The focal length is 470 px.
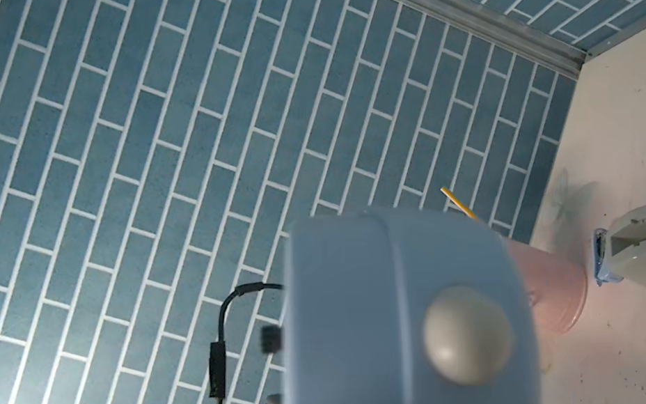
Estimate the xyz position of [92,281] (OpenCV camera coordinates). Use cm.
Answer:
(-32.0, 10.8, 69.5)

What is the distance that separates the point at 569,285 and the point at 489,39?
15.51 inches

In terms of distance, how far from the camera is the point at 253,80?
0.721 metres

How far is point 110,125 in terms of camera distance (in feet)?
2.318

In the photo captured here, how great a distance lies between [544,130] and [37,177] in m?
0.758

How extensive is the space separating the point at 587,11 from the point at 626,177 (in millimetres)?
247

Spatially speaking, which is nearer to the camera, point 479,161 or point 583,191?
point 583,191

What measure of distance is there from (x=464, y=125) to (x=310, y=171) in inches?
10.02

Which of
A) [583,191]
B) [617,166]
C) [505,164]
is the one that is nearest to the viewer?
[617,166]

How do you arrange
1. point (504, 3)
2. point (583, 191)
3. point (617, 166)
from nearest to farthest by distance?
1. point (617, 166)
2. point (583, 191)
3. point (504, 3)

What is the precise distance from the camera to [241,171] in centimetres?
71.5

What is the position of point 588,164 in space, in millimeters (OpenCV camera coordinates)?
(360, -47, 606)

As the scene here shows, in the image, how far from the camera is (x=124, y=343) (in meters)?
0.694

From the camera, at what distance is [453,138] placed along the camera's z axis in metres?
0.739

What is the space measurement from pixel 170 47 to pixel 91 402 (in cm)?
48.5

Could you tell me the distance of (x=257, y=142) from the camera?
718 millimetres

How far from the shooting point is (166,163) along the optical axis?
708mm

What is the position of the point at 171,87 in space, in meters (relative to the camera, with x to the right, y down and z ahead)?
(-0.210, -0.148, 0.713)

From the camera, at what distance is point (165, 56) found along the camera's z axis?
71.5 centimetres

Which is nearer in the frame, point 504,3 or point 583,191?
point 583,191

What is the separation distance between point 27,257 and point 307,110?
0.434 metres

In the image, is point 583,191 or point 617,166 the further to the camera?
point 583,191

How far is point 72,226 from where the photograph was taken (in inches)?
27.44
